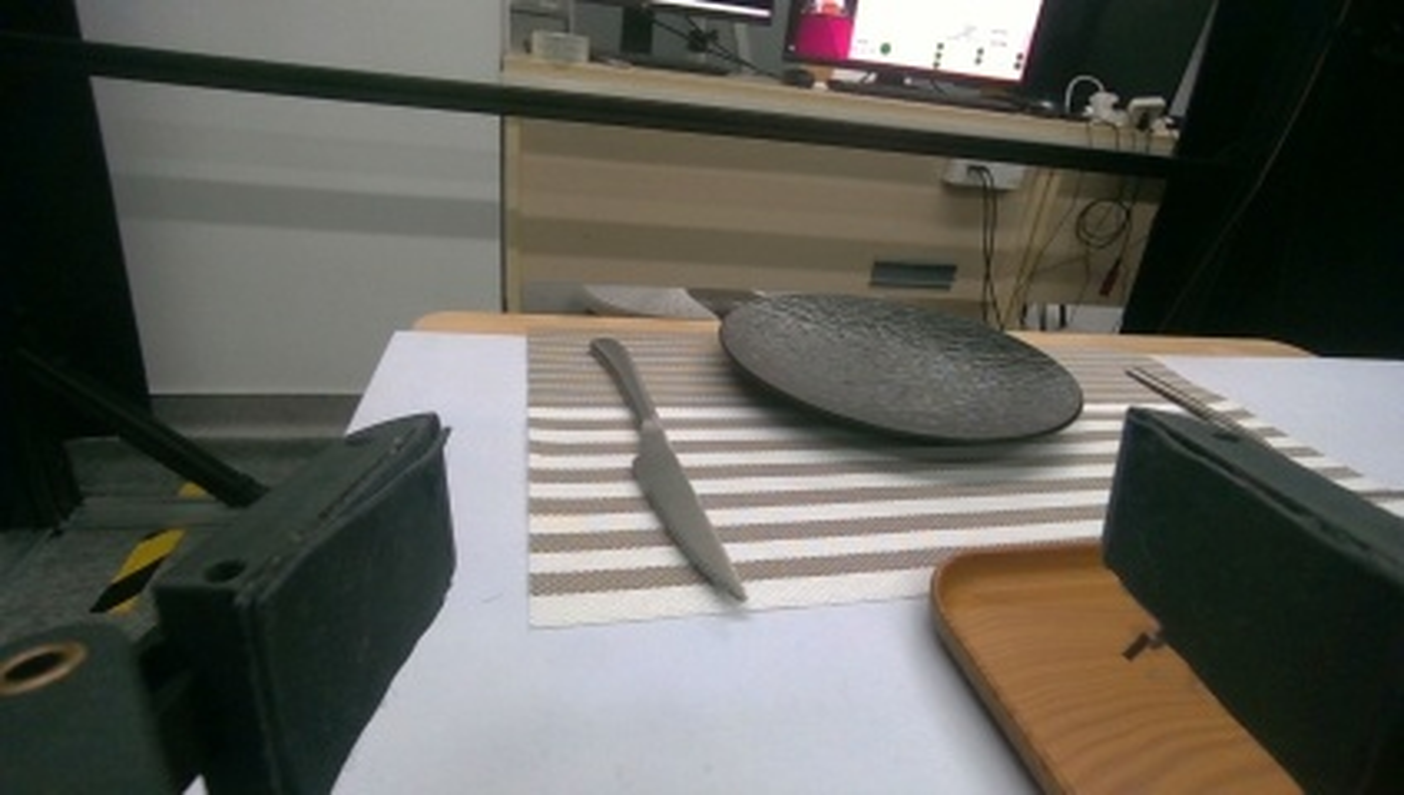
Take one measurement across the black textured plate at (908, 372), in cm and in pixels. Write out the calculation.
True span ≈ 19.6 cm
Edge pixels: (724, 331), (1081, 408)
Span in the image = √((1081 − 724)² + (408 − 331)²) = 365 px
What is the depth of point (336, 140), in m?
1.237
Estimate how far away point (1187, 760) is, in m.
0.203
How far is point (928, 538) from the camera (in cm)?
29.2
